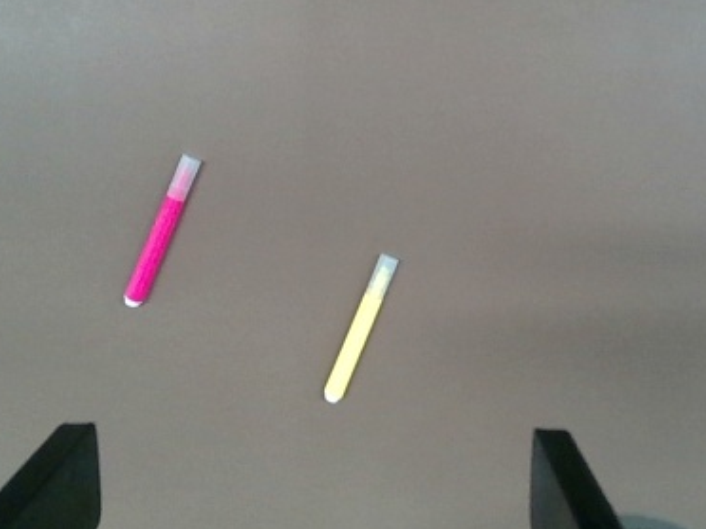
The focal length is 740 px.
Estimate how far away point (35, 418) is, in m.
0.62
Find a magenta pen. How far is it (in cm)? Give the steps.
Location: (162, 234)
Endpoints: (131, 305), (193, 158)
Apparent size = √((193 − 131)² + (305 − 158)²) = 160 px
Actual size ≈ 13.2 cm
Distance from the camera = focal length × actual size ÷ apparent size = 740 × 13.2 ÷ 160 = 61.0 cm
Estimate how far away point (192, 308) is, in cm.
60.9
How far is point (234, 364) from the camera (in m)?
0.62
